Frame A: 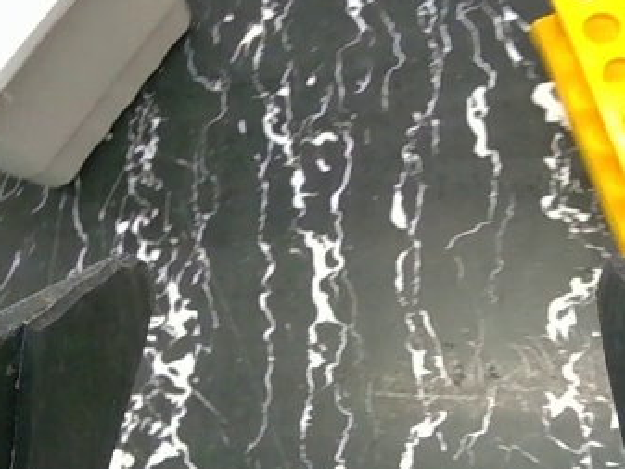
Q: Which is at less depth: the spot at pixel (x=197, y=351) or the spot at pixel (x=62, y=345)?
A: the spot at pixel (x=62, y=345)
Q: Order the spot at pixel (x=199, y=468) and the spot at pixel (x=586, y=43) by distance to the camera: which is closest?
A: the spot at pixel (x=586, y=43)
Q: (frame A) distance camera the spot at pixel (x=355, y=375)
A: 20.0 inches
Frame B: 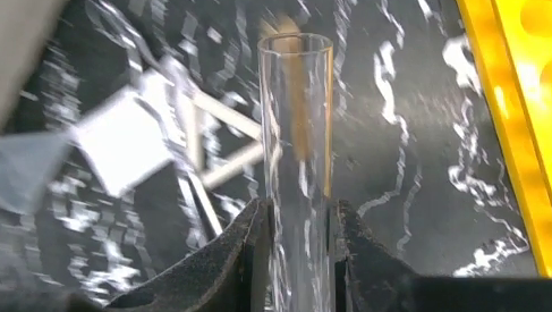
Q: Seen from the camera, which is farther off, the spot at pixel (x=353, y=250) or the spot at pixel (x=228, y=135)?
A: the spot at pixel (x=228, y=135)
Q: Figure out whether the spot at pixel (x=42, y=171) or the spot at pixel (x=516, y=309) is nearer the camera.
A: the spot at pixel (x=516, y=309)
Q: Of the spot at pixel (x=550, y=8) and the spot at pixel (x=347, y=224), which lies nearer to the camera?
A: the spot at pixel (x=347, y=224)
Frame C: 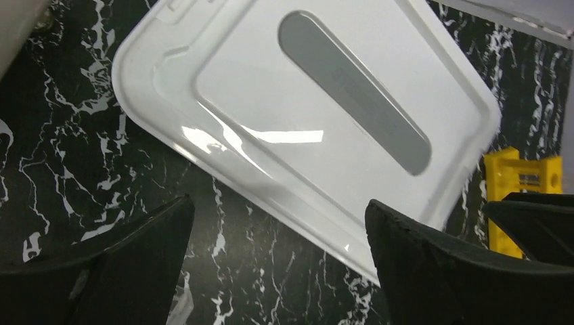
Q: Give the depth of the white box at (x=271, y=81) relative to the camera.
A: 7.5 inches
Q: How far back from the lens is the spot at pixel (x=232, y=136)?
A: 7.2 inches
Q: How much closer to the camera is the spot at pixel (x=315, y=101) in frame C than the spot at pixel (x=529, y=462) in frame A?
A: 10.3 inches
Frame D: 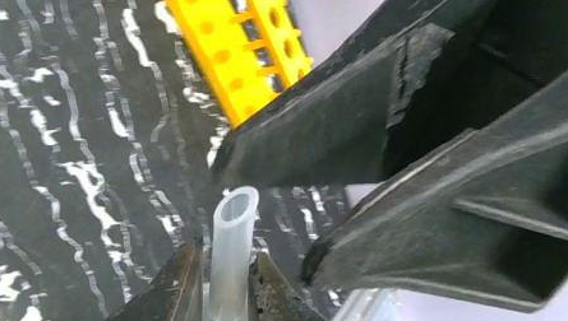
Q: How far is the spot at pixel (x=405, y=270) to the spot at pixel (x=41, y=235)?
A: 12.9 inches
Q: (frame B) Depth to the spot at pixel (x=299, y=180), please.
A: 5.1 inches
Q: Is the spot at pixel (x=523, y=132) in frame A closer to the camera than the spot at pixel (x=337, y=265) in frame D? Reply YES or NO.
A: NO
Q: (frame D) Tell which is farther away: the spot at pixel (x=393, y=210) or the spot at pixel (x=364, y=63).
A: the spot at pixel (x=364, y=63)
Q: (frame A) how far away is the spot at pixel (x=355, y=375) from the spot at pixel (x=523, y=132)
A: 7.7 inches
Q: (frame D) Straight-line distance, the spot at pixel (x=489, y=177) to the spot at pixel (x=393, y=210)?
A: 1.0 inches
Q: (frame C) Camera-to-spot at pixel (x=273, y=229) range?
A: 14.6 inches
